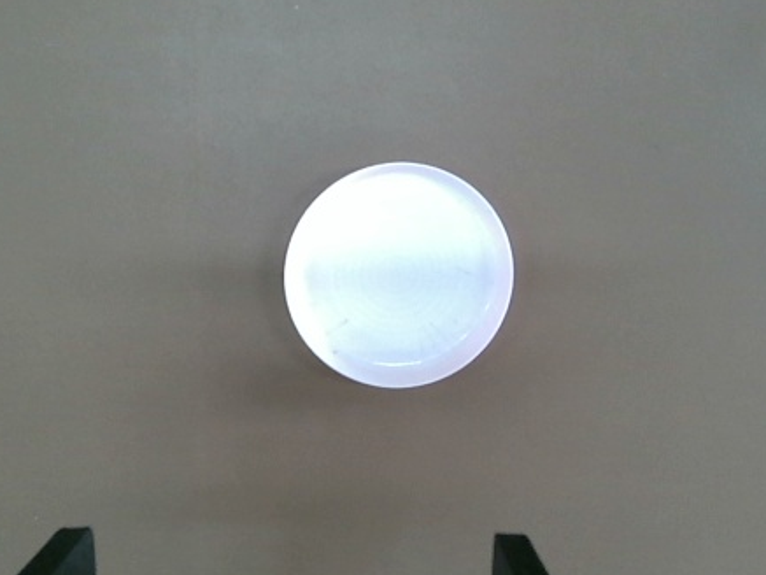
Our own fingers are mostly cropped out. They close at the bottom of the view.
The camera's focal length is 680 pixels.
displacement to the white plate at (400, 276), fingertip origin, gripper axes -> 0.06 m right / 0.04 m up / 0.40 m forward
